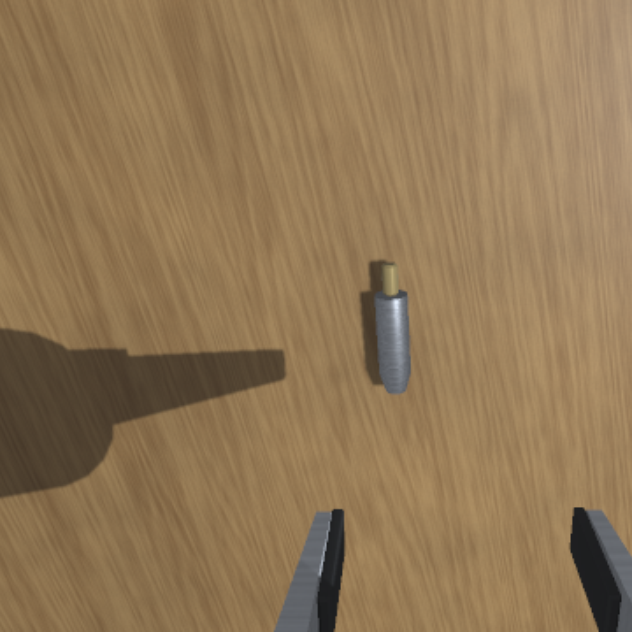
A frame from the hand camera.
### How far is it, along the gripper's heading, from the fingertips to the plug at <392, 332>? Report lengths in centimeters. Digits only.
9.9

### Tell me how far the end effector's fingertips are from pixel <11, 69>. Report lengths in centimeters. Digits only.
19.7

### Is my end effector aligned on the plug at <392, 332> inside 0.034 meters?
Yes.

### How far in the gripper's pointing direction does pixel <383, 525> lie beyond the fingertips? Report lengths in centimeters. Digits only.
11.2

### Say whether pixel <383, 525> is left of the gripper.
Yes.

